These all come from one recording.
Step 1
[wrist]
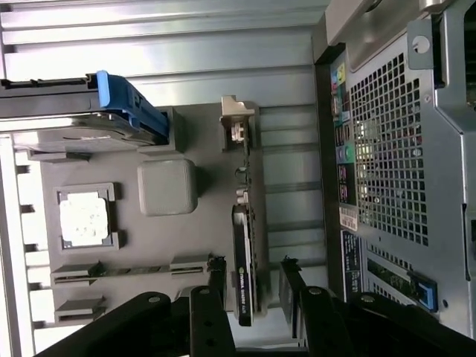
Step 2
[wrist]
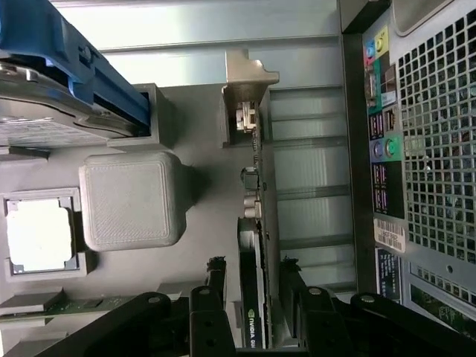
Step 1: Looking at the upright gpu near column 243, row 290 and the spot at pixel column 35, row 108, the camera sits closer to the spot at pixel column 35, row 108.
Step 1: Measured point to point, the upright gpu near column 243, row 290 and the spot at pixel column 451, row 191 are 0.148 meters apart.
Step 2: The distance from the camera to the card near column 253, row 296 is 0.152 meters.
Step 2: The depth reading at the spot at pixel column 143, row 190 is 0.083 meters.
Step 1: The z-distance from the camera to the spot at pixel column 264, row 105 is 0.293 meters.
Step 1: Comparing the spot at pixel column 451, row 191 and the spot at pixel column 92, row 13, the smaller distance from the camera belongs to the spot at pixel column 451, row 191.
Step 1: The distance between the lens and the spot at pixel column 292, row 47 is 0.290 meters.
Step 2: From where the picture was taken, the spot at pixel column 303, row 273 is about 0.233 meters away.
